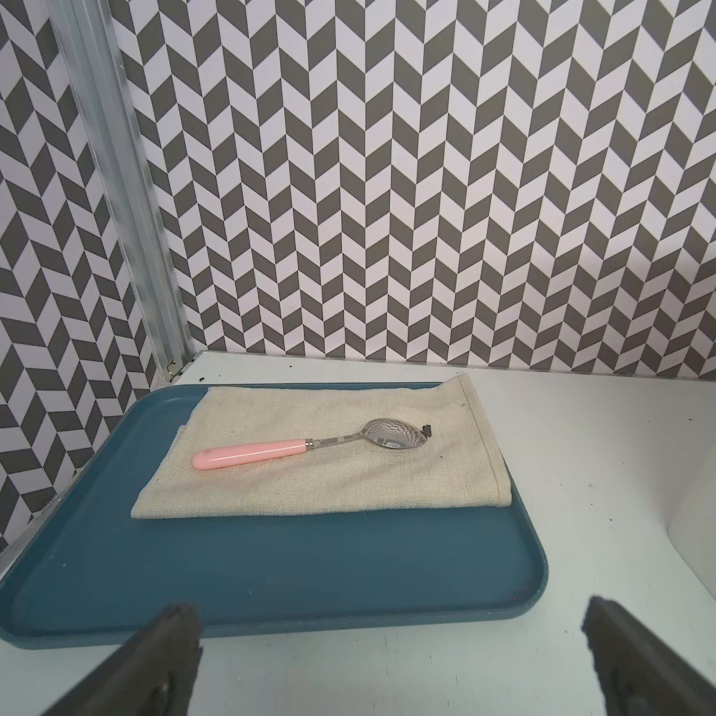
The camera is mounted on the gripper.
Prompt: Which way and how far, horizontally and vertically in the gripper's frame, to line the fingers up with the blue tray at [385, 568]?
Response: right: 0.008 metres, down: 0.123 metres

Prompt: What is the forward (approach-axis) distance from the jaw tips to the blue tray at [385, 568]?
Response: 0.112 metres

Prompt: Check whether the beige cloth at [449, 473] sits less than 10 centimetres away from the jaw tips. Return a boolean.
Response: false

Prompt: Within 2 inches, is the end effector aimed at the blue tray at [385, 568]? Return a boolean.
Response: false

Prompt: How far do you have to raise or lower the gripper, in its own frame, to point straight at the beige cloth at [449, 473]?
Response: down: 0.103 metres

